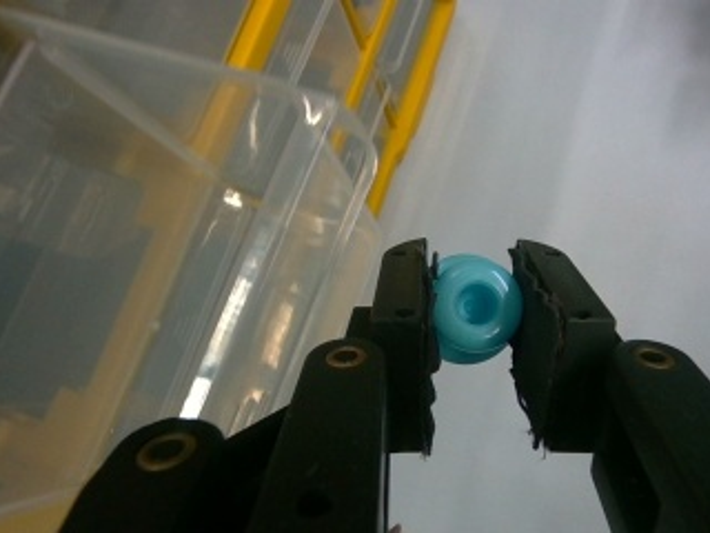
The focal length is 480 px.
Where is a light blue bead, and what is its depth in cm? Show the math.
Pixel: (475, 312)
Opposite edges: (477, 256), (477, 363)
Apparent size = 363 - 256 = 107 px
Physical size ≈ 2.1 cm
Depth = focal length * physical size / apparent size = 480 * 2.1 / 107 = 9.4 cm
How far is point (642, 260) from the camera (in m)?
0.361
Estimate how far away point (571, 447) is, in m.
0.083
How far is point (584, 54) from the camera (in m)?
0.405
